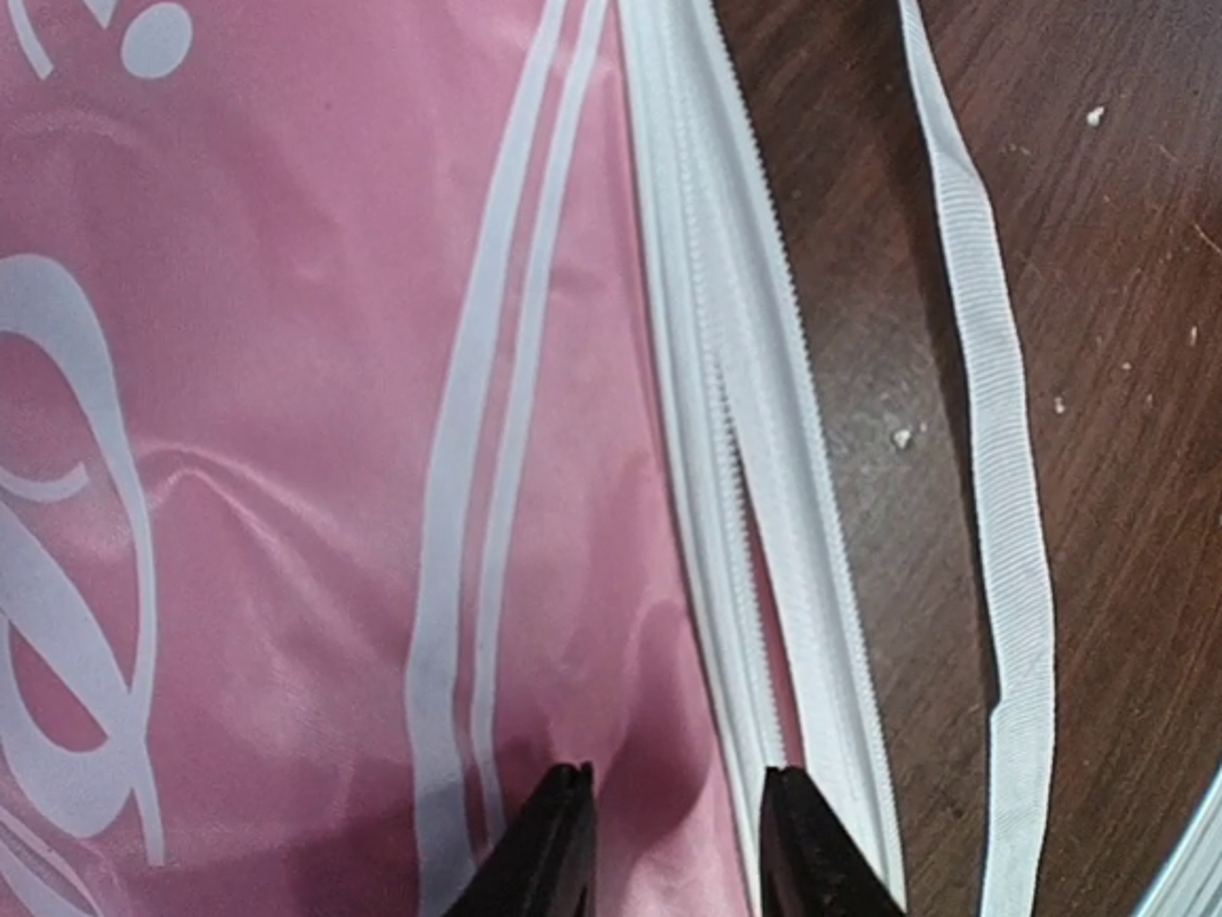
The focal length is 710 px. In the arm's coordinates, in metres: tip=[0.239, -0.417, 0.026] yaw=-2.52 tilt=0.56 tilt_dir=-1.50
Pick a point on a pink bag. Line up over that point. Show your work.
Pink bag: pixel (371, 392)
Where the gripper would land: (664, 782)
Offset right in the image ≈ -0.041 m
Offset up in the image ≈ 0.056 m
Image right, in the arm's axes = (cos(yaw), sin(yaw)) = (cos(-2.52), sin(-2.52)) = (-0.813, -0.582)
Image up, in the arm's axes = (-sin(yaw), cos(yaw)) = (0.582, -0.813)
Move = offset right * image right + offset up * image up = -0.041 * (-0.813, -0.582) + 0.056 * (0.582, -0.813) = (0.066, -0.022) m
New position = tip + move = (0.239, -0.417) + (0.066, -0.022) = (0.305, -0.439) m
Distance to move = sqrt(0.066^2 + (-0.022)^2) = 0.070 m
Already lined up (within 0.02 m)? 0.070 >= 0.02, so no
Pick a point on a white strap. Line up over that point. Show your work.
White strap: pixel (1017, 579)
Where the gripper would land: (664, 782)
Offset right in the image ≈ 0.079 m
Offset up in the image ≈ 0.025 m
Image right, in the arm's axes = (cos(yaw), sin(yaw)) = (cos(-2.52), sin(-2.52)) = (-0.813, -0.582)
Image up, in the arm's axes = (-sin(yaw), cos(yaw)) = (0.582, -0.813)
Move = offset right * image right + offset up * image up = 0.079 * (-0.813, -0.582) + 0.025 * (0.582, -0.813) = (-0.050, -0.066) m
New position = tip + move = (0.239, -0.417) + (-0.050, -0.066) = (0.189, -0.483) m
Distance to move = sqrt((-0.050)^2 + (-0.066)^2) = 0.083 m
Already lined up (within 0.02 m)? 0.083 >= 0.02, so no
